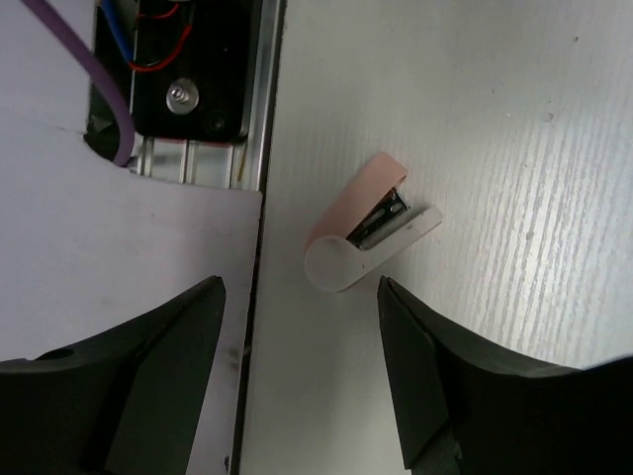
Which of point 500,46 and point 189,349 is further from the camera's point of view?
point 500,46

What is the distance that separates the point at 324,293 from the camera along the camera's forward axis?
20.7 cm

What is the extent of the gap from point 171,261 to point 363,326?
0.116 meters

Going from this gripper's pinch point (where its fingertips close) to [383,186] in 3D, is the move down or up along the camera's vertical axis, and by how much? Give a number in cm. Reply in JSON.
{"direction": "up", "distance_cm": 4.2}

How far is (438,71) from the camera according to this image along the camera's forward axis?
18.4 cm

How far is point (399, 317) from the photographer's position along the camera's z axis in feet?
0.383

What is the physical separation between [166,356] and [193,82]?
0.543 ft

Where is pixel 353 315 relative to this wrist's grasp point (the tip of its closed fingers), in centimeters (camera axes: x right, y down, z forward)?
(2.6, 2.1, 5.5)

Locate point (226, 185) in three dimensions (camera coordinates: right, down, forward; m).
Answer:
(-0.051, -0.032, 0.217)

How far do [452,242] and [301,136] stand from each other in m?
0.095

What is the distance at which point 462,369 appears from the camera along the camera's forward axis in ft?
0.221

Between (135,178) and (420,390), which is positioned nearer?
(420,390)

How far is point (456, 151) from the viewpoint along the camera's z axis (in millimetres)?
185

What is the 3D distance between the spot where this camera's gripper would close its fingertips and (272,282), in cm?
6.8

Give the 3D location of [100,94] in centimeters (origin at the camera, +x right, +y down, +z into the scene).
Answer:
(-13.2, -9.1, 23.4)

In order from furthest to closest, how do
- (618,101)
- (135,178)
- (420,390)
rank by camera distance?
(135,178) > (618,101) > (420,390)

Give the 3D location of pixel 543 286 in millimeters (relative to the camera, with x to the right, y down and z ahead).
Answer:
(106, 20, 179)

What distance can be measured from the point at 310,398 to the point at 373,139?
14.3cm

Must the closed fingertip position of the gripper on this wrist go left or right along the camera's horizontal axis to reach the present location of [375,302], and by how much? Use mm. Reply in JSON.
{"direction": "right", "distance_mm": 37}

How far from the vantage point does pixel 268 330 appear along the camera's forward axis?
0.714ft

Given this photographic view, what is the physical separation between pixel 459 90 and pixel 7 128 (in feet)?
0.915

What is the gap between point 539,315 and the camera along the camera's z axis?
18.1 centimetres

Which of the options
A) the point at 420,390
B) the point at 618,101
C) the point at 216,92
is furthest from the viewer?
the point at 216,92

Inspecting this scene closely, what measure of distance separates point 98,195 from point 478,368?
240 millimetres

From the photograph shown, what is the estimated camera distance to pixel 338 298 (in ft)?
0.674

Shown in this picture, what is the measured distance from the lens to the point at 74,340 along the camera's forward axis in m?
0.250

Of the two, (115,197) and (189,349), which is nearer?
(189,349)
